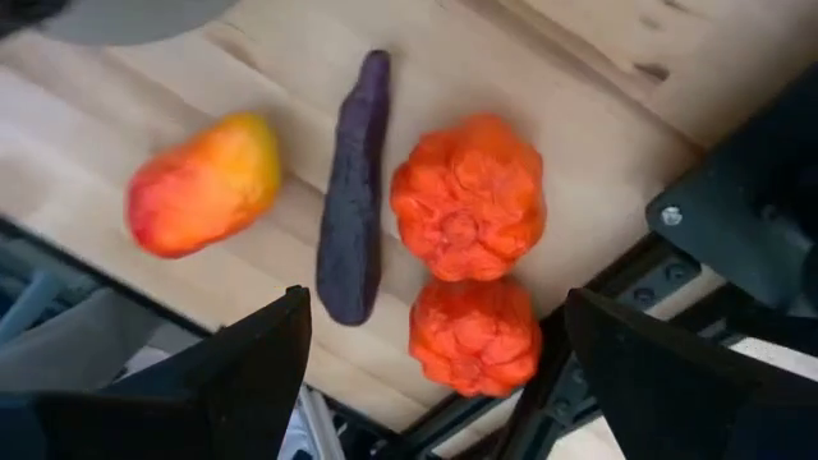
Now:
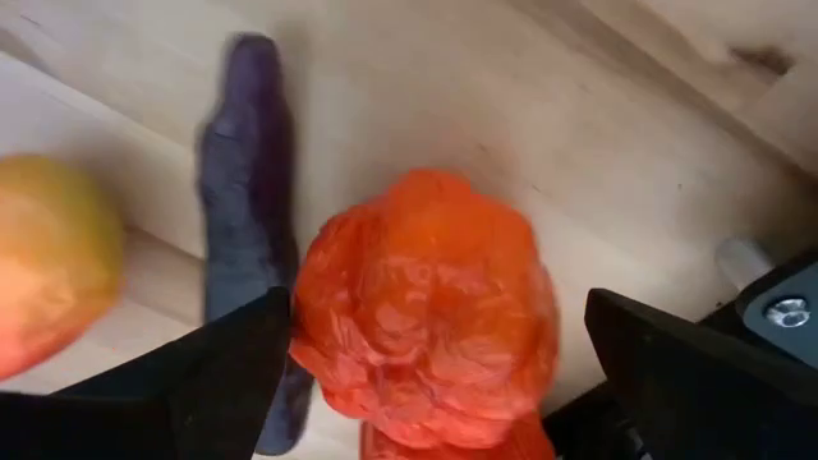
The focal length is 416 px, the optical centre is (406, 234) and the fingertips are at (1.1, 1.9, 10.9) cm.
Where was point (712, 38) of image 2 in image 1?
[624, 59]
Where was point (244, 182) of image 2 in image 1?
[363, 130]
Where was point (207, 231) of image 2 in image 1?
[334, 161]
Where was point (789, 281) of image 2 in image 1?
[669, 195]
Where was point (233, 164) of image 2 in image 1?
[359, 118]
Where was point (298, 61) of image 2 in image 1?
[397, 67]
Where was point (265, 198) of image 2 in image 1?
[371, 142]
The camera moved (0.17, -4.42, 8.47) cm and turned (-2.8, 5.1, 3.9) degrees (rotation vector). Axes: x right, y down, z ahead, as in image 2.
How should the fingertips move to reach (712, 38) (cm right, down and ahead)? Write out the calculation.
Match in image 1: (624, 59)
Lens distortion: small
With the camera's turn undone = (624, 59) rotated by (2.8, -5.1, -3.9) degrees = (570, 29)
Disparity in x = 570 − 712 = -142 px
Pixels from centre = 570 − 406 = 164 px
Depth = (focal length × move right − pixels from centre × move ahead) ÷ disparity = (416 × 0.17 − 164 × 8.47) ÷ (-142) = (70.72 − 1389.08) ÷ (-142) = -1318.36 ÷ (-142) = 9.3 cm
Right of the camera = (x − centre x) × depth ÷ focal length = (712 − 406) × 9.3 ÷ 416 = 6.8 cm
Down from the camera = (y − centre y) × depth ÷ focal length = (38 − 234) × 9.3 ÷ 416 = -4.4 cm
Offset = (right, down, depth) − fingertips = (6.8, -4.4, 9.3) − (1.1, 1.9, 10.9) = (5.7, -6.3, -1.6) cm
Between the fingers? no
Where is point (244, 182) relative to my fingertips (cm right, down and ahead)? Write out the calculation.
Match in image 1: (363, 130)
Lens distortion: small
With the camera's turn undone = (363, 130) rotated by (2.8, -5.1, -3.9) degrees = (316, 111)
Disparity in x = 316 − 244 = 72 px
Pixels from centre = 316 − 406 = -90 px
Depth = (focal length × move right − pixels from centre × move ahead) ÷ disparity = (416 × 0.17 − (-90) × 8.47) ÷ 72 = (70.72 − (-762.3)) ÷ 72 = 833.02 ÷ 72 = 11.6 cm
Right of the camera = (x − centre x) × depth ÷ focal length = (244 − 406) × 11.6 ÷ 416 = -4.5 cm
Down from the camera = (y − centre y) × depth ÷ focal length = (182 − 234) × 11.6 ÷ 416 = -1.4 cm
Offset = (right, down, depth) − fingertips = (-4.5, -1.4, 11.6) − (1.1, 1.9, 10.9) = (-5.6, -3.3, 0.7) cm
Between the fingers? no
